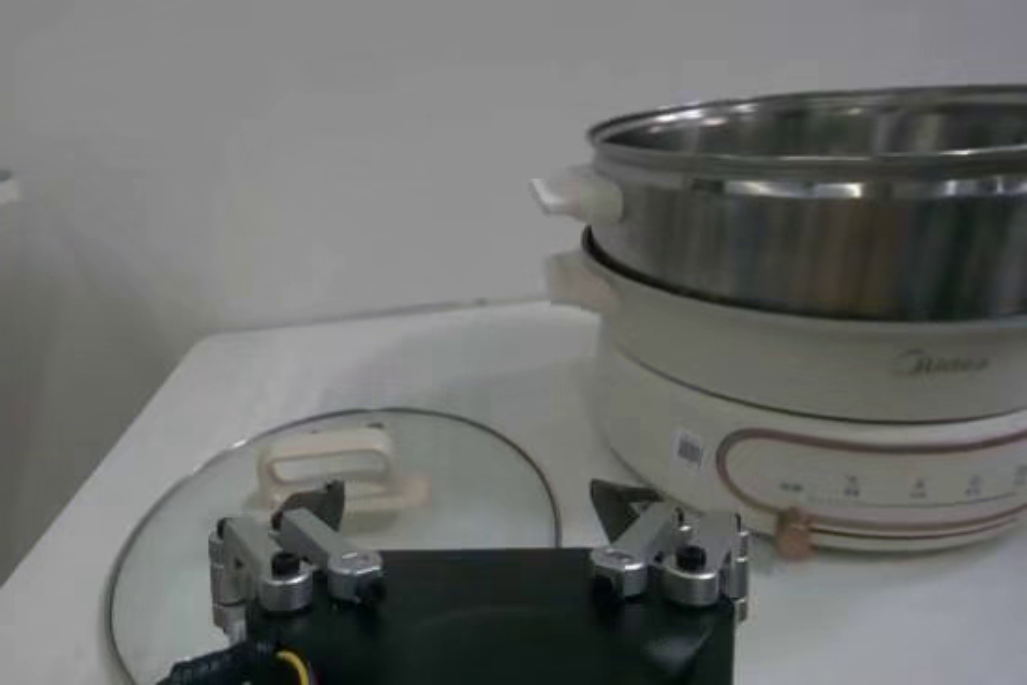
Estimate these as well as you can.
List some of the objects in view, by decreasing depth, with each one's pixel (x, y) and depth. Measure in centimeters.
- glass pot lid: [415, 479], 40.9 cm
- white electric cooker: [864, 436], 29.9 cm
- stainless steel steamer pot: [910, 203], 25.1 cm

